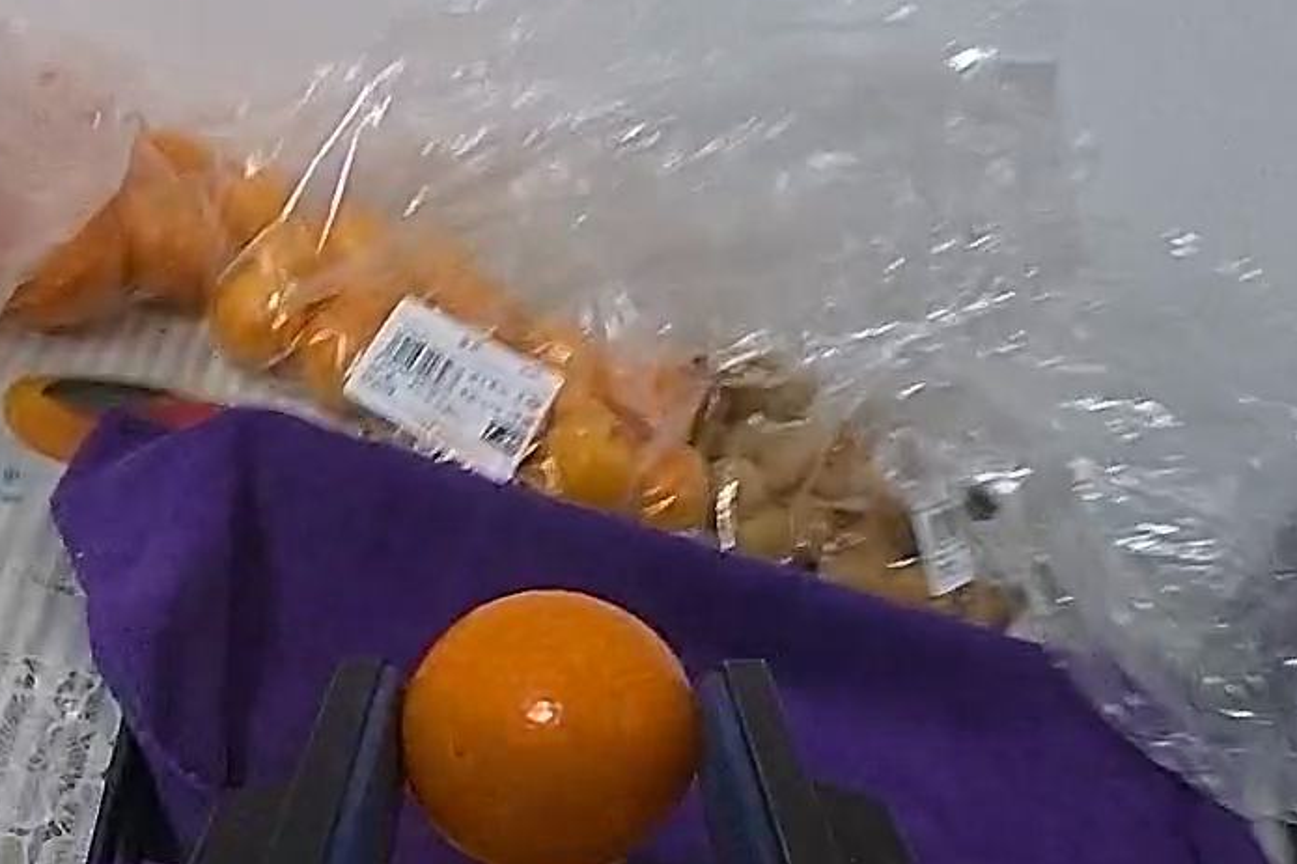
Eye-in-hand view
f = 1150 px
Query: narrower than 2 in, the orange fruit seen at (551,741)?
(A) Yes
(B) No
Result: (A) Yes
